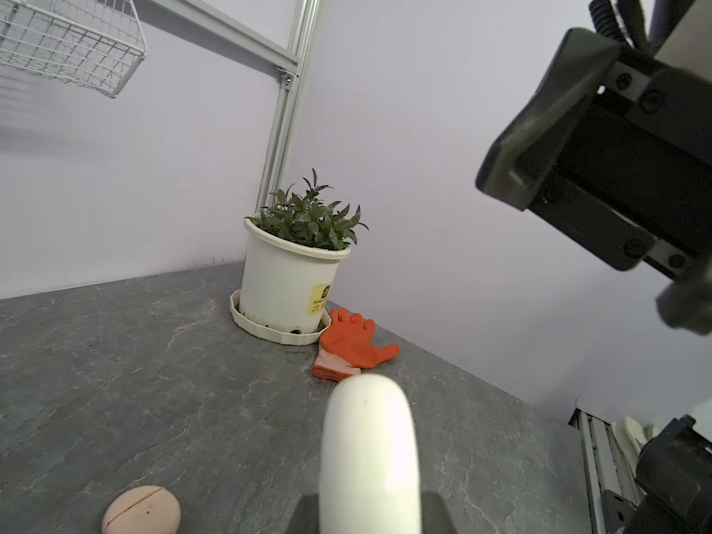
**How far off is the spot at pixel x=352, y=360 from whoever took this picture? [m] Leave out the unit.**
0.582

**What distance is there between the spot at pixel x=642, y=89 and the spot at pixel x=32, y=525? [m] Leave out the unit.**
0.416

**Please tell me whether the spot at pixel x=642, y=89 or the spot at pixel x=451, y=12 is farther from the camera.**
spot at pixel x=451, y=12

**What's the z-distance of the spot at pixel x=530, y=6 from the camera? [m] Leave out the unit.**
0.677

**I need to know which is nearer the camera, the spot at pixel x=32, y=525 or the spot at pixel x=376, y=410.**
spot at pixel x=376, y=410

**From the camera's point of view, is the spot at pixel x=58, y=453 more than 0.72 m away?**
no

